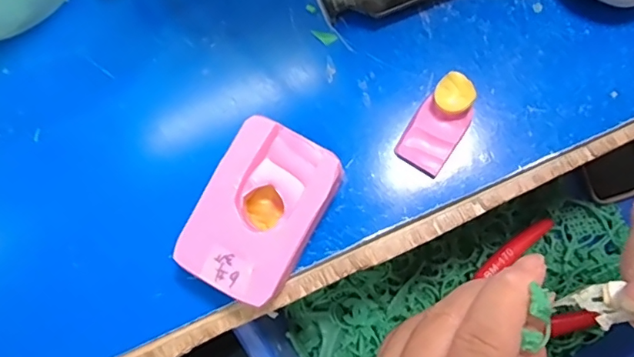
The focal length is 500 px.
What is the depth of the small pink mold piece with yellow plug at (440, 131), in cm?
23.7
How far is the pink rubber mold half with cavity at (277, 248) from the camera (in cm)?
22.3
